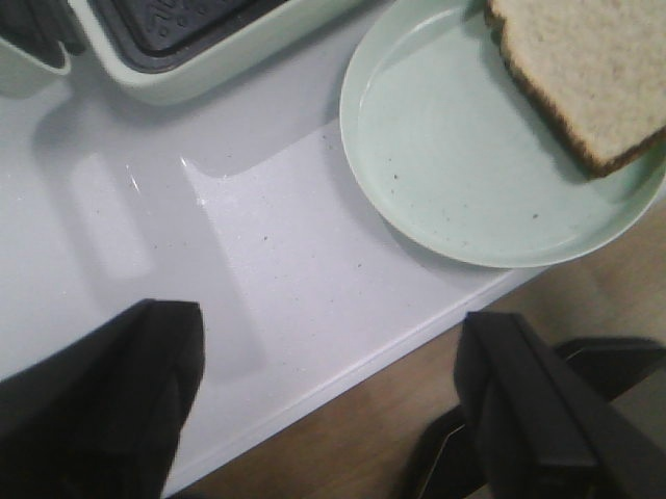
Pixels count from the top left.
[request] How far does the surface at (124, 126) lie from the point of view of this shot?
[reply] approximately 34.6 cm
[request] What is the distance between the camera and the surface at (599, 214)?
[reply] approximately 28.7 cm
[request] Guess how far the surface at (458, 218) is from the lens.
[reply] approximately 29.6 cm
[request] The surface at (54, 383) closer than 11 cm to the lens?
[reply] yes
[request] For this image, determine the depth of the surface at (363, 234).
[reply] approximately 30.6 cm
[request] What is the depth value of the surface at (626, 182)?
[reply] approximately 28.9 cm
